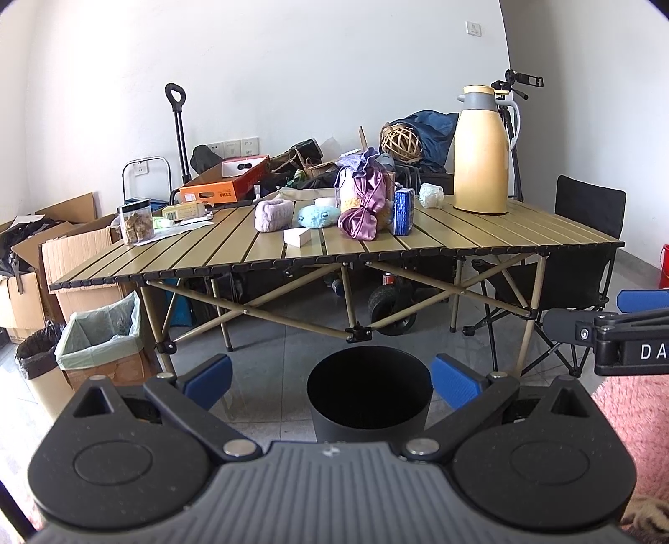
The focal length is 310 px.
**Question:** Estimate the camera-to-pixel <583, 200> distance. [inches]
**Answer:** 28.2 inches

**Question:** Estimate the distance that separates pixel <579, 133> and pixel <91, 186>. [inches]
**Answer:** 140.2 inches

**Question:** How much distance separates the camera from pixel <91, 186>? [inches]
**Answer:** 51.3 inches

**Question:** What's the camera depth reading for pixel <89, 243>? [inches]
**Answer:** 32.9 inches

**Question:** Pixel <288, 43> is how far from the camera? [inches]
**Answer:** 46.3 inches

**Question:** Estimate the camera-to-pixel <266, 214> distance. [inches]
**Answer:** 22.2 inches

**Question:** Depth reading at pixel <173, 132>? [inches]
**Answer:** 50.6 inches

